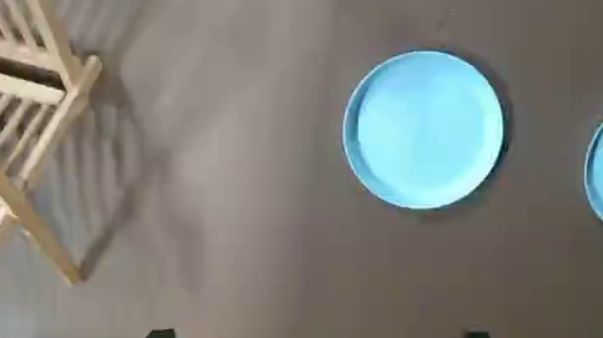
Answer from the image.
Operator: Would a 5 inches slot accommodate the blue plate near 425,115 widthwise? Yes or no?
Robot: No.
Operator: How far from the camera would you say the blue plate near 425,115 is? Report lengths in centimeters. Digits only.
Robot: 57.2
